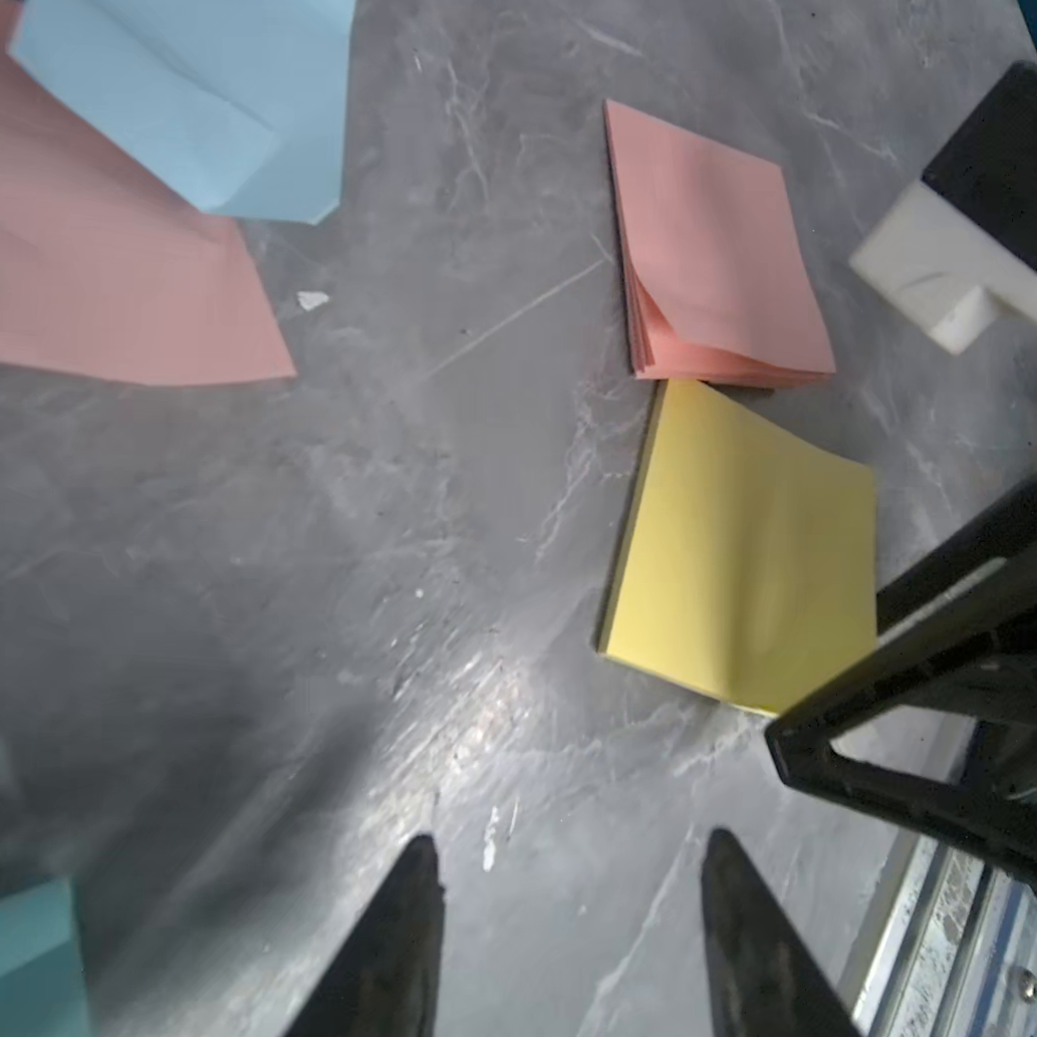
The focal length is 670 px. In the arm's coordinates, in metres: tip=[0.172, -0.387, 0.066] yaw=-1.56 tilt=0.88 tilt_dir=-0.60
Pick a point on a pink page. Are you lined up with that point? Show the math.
Pink page: pixel (23, 250)
Spot straight below the gripper: (435, 795)
Error right in the image ≈ -0.077 m
Error up in the image ≈ 0.088 m
Image right, in the arm's axes = (cos(yaw), sin(yaw)) = (cos(-1.56), sin(-1.56)) = (0.011, -1.000)
Image up, in the arm's axes = (-sin(yaw), cos(yaw)) = (1.000, 0.011)
Move = error right * image right + error up * image up = -0.077 * (0.011, -1.000) + 0.088 * (1.000, 0.011) = (0.087, 0.078) m
Goal = tip + move = (0.172, -0.387) + (0.087, 0.078) = (0.259, -0.309) m
Length of the move = sqrt(0.087^2 + 0.078^2) = 0.117 m
Lined up (within 0.02 m)? 0.117 >= 0.02, so no
